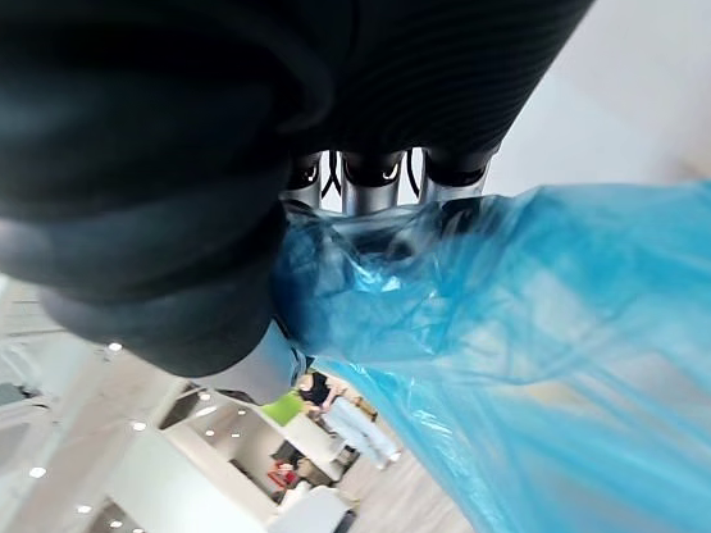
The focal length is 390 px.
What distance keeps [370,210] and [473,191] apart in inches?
1.19

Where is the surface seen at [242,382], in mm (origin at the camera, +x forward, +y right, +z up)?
(104, -31, -32)

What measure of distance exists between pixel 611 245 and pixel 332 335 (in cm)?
8.9

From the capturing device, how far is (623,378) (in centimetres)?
11.7

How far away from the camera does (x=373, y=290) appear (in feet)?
0.34

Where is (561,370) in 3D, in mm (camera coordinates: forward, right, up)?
(119, 62, -32)

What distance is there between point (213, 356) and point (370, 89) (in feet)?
0.21

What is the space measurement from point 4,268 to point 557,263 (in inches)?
4.93

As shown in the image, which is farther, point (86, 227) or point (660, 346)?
point (660, 346)

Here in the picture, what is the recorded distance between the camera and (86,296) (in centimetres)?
6.0

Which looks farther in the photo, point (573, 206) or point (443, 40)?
point (573, 206)

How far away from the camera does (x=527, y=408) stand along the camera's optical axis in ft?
0.38

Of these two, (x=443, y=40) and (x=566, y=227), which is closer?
(x=443, y=40)

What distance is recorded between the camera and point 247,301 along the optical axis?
0.08 metres

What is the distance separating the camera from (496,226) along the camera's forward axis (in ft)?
0.37

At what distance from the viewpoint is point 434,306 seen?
104 mm

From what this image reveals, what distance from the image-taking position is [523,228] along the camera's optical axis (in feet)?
0.38

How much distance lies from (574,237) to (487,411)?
0.06 m

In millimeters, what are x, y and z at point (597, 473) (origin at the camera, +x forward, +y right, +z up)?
(106, 66, -57)

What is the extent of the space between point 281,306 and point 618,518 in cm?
10.5

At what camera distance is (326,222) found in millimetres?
111
